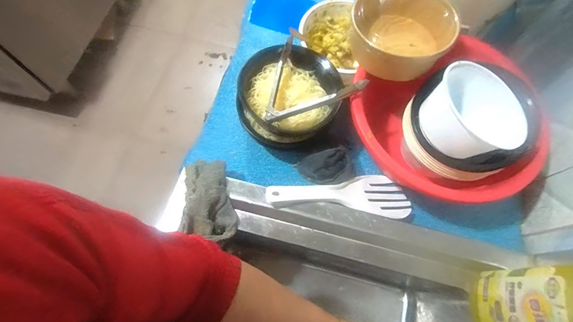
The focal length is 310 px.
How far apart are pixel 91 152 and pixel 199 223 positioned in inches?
45.57

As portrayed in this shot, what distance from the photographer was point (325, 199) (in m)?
0.489

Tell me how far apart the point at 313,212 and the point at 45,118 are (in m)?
1.519

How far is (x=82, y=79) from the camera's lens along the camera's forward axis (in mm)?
1539

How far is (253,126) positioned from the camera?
0.531 m

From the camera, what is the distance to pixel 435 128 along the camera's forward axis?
466mm

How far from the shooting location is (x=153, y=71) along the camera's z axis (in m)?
1.520

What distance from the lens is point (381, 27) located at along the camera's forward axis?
54.3cm

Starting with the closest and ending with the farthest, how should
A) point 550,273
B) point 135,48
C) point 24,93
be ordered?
point 550,273 → point 24,93 → point 135,48

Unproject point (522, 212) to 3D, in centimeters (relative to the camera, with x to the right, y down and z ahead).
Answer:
(43.1, 9.4, 56.2)

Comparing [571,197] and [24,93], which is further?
[24,93]

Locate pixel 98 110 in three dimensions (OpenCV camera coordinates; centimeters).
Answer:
(-88.2, -23.5, 144.0)

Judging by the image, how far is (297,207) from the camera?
482mm

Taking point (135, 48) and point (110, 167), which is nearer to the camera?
point (110, 167)

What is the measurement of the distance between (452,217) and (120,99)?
147.3 centimetres

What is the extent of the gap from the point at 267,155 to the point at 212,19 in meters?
1.369

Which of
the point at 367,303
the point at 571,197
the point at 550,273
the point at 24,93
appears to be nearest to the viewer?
the point at 550,273

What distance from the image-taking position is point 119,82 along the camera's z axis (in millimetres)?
1489

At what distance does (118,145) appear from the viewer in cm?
136.6

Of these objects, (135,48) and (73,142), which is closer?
(73,142)

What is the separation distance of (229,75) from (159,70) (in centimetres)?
106.4

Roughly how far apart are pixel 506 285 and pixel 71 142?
1605mm

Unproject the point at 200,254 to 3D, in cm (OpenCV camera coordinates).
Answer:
(-8.5, 9.2, 30.3)
